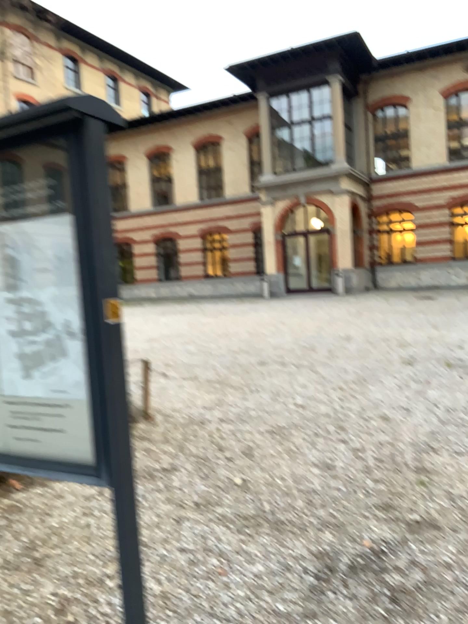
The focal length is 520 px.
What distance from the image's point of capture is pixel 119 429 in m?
1.60

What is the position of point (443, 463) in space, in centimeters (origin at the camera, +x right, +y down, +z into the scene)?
(150, 113, 373)

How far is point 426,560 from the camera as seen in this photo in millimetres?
2578

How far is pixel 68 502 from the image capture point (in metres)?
3.37

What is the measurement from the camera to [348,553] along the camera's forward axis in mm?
2672

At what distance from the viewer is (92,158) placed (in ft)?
5.18

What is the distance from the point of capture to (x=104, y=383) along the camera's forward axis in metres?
1.60

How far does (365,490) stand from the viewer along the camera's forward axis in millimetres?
3367

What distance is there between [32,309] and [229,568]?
1.66 metres

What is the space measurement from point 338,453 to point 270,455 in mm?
521

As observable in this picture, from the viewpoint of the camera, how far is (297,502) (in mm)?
3236

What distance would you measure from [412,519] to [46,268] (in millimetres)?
2470

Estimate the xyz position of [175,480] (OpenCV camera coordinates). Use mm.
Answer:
(-396, 1208, 3611)

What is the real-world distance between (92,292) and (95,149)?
17.2 inches

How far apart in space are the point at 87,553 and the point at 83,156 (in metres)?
2.14

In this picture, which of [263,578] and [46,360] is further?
[263,578]

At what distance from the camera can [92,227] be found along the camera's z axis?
1.57m

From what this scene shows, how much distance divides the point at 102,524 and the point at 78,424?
1.66 m

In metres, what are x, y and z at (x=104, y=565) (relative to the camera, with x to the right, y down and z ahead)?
(-0.64, 1.31, 2.62)
